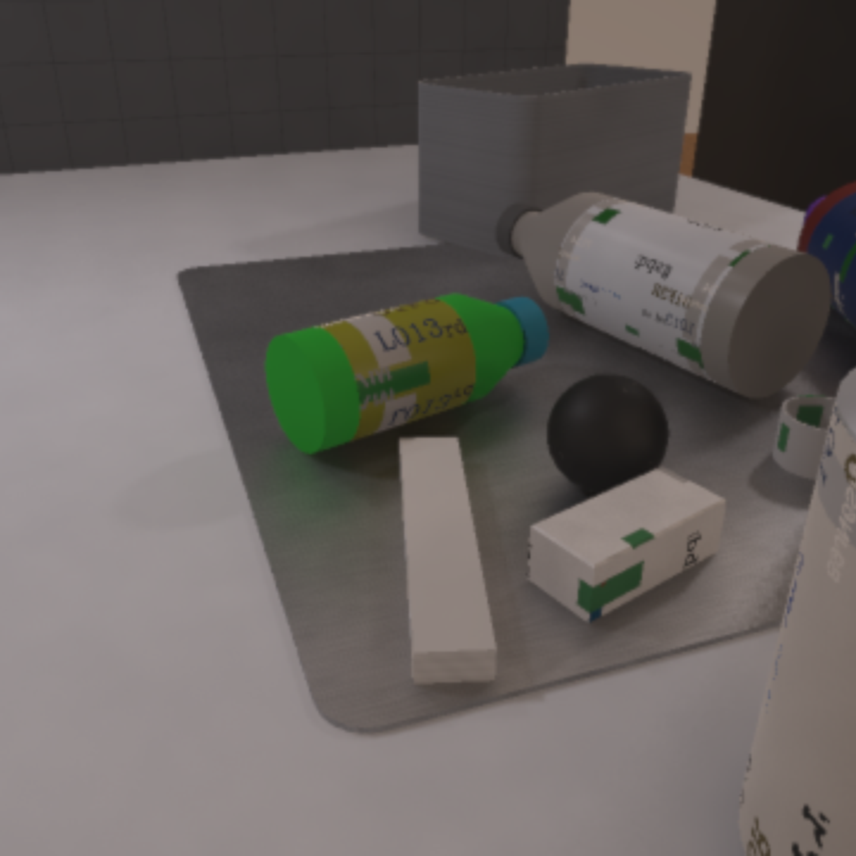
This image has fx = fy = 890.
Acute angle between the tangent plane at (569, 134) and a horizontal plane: 90 degrees
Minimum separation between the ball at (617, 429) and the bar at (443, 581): 0.031 m
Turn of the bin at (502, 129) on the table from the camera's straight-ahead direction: 45 degrees
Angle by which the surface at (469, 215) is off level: 90 degrees
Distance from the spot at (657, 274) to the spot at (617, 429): 0.126 m
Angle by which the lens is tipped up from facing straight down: 62 degrees
